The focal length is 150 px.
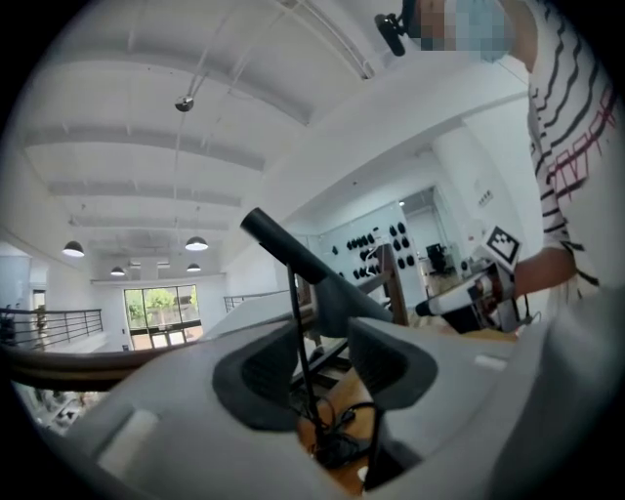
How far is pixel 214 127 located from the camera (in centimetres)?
201.4

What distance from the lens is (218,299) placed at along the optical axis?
5802 millimetres

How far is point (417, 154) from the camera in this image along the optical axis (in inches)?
119.49

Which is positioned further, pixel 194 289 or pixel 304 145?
pixel 194 289

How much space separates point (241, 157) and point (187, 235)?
12.836 ft

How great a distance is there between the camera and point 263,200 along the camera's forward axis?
3.46 meters

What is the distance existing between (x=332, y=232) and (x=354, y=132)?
3337mm

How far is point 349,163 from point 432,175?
2.65 meters

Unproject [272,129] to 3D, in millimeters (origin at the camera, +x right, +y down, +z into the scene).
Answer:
(-963, -2490, 2492)

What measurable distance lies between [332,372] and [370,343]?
6.442ft

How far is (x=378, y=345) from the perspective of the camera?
63mm

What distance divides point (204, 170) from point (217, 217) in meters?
2.07

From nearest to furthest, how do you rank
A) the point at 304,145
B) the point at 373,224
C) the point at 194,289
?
the point at 304,145 → the point at 373,224 → the point at 194,289

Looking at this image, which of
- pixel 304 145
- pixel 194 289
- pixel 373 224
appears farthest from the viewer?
pixel 194 289

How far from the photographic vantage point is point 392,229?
366.2 cm

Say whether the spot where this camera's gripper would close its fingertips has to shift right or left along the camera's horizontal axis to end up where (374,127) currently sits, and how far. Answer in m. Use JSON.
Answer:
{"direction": "right", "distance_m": 0.743}

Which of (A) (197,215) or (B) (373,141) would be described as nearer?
(B) (373,141)

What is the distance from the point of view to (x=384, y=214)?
12.423ft

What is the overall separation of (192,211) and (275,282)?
3.59 meters

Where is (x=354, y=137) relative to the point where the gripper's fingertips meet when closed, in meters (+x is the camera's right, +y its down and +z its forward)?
(0.507, -1.670, 1.687)

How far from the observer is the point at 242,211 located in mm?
4441

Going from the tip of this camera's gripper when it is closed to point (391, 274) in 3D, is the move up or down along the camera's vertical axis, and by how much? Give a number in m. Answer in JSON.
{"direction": "down", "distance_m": 0.232}

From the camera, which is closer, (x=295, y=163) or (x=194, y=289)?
(x=295, y=163)

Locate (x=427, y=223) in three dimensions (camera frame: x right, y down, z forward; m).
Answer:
(3.911, -0.934, 4.604)

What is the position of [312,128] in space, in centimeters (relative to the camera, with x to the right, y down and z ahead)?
(-12.2, -233.0, 237.4)

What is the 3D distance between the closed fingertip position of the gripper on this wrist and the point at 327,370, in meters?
1.98

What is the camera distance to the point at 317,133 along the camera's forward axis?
2.28 meters
